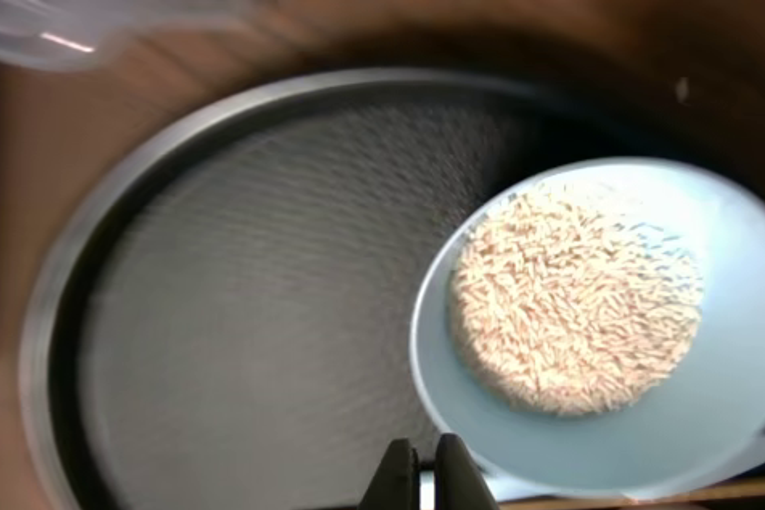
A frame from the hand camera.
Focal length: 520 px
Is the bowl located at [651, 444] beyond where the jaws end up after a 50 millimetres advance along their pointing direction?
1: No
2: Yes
2: Yes
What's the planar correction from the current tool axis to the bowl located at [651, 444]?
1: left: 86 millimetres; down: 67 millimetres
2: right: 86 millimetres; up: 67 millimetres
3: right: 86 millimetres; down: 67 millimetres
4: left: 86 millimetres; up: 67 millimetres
3: right: 86 millimetres; down: 67 millimetres
